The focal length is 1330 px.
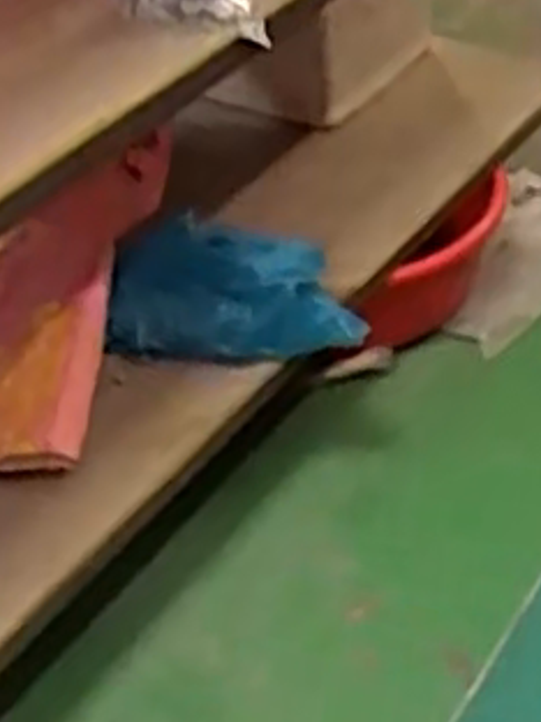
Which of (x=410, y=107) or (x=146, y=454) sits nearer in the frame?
(x=146, y=454)

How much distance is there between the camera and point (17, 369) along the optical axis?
4.404ft

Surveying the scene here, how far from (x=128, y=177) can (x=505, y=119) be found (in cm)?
49.4

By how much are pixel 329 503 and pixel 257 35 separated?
0.582 metres

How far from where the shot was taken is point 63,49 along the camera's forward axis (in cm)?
117.3

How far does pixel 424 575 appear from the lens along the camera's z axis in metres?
1.485

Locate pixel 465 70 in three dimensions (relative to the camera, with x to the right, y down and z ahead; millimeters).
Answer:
(263, -390, 1789)

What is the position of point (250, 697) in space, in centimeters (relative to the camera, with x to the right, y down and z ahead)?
(-2.0, 33.8, 133.6)

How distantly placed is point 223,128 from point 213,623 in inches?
29.57

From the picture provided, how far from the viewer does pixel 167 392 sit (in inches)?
54.94

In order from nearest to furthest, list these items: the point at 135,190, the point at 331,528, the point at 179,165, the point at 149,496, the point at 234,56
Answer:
the point at 234,56 → the point at 149,496 → the point at 331,528 → the point at 135,190 → the point at 179,165

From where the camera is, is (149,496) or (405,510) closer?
(149,496)

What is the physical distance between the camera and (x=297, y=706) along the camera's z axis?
1.327m

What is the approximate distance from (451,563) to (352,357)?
30.0 centimetres

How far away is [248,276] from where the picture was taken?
137.5cm

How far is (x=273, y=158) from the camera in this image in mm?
1835

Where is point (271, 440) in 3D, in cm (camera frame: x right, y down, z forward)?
(0.2, 9.5, 158.9)

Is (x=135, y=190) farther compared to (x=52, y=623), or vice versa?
(x=135, y=190)

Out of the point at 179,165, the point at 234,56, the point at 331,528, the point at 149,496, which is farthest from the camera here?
the point at 179,165

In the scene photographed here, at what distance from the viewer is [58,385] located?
4.323 ft

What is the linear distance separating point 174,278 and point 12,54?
0.337m

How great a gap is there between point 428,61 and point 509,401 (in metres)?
0.469

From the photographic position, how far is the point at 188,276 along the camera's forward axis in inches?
55.92
